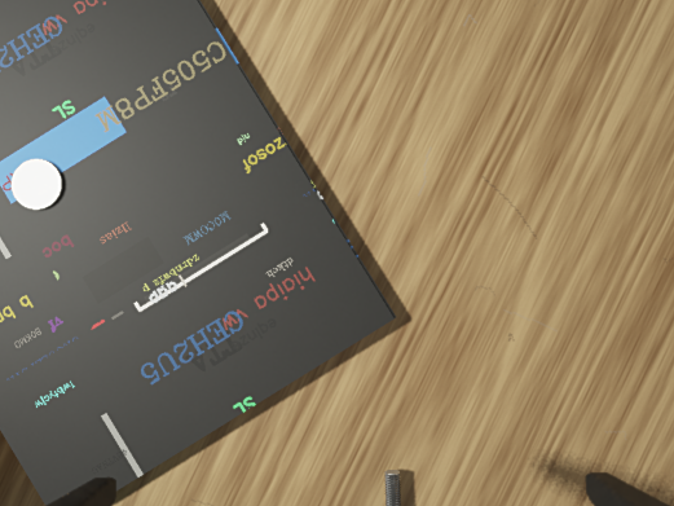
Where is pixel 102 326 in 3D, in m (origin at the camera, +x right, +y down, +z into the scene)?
(-0.089, 0.028, 0.285)

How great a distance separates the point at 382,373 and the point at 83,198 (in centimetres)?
13.3

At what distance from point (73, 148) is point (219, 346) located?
0.308 feet

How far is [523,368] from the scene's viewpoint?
29.3cm

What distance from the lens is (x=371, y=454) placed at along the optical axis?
294 millimetres

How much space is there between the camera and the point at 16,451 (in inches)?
11.24

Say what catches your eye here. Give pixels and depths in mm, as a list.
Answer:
- book (146, 215): 284 mm
- coin (36, 184): 282 mm

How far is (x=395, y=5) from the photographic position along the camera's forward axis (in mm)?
292

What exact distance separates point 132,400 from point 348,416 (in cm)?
8.3

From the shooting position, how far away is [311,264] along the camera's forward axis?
28.3 centimetres

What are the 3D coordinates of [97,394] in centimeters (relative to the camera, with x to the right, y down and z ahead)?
(-9.1, 5.3, 28.5)

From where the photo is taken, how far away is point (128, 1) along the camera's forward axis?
0.930 feet

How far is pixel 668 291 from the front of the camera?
0.292 metres

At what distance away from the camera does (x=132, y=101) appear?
0.931 feet

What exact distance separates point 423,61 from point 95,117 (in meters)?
0.129
